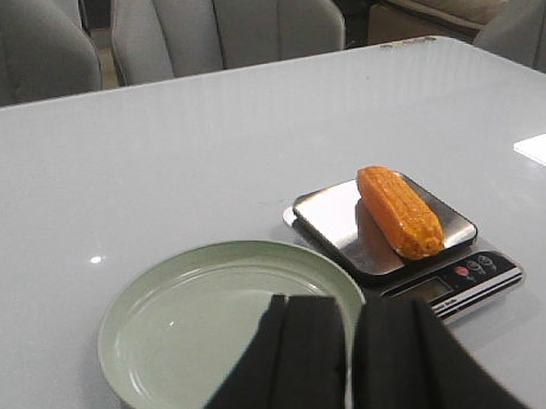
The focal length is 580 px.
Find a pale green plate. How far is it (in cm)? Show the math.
Position in the image: (179, 327)
Opposite edges: (106, 375), (339, 267)
Size in the image = √((339 − 106)² + (375 − 267)²) = 257 px
Actual size ≈ 19.4 cm
Depth = focal length × actual size / size in the image = 580 × 19.4 / 257 = 43.8 cm
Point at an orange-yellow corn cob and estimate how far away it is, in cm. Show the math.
Position in the image: (408, 223)
Opposite edges: (377, 224), (420, 197)
Size in the image = √((420 − 377)² + (224 − 197)²) = 51 px
Actual size ≈ 4.5 cm
Depth = focal length × actual size / size in the image = 580 × 4.5 / 51 = 51.2 cm
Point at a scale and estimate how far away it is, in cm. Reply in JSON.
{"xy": [468, 274], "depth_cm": 50.8}
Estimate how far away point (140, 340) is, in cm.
43.6
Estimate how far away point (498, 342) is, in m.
0.473
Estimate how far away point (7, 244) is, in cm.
54.5
